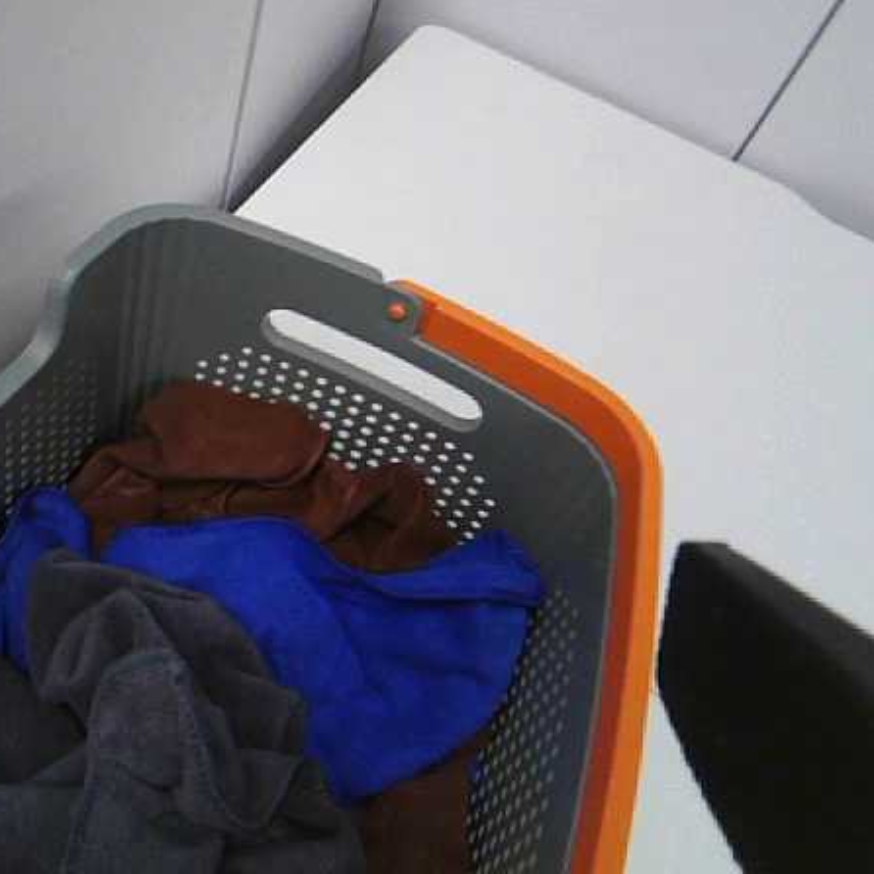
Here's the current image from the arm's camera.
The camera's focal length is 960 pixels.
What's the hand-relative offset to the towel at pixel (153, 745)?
5.5 centimeters to the left, then 17.9 centimeters down, then 17.5 centimeters forward
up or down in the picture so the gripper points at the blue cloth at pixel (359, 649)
down
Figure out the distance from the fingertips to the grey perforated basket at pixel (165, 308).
roughly 37.0 centimeters
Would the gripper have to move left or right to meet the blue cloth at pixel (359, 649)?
right
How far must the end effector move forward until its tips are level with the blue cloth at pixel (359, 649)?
roughly 28.7 centimeters
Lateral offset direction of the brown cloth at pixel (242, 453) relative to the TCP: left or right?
left
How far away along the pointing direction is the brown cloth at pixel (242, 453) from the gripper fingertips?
roughly 34.2 centimeters
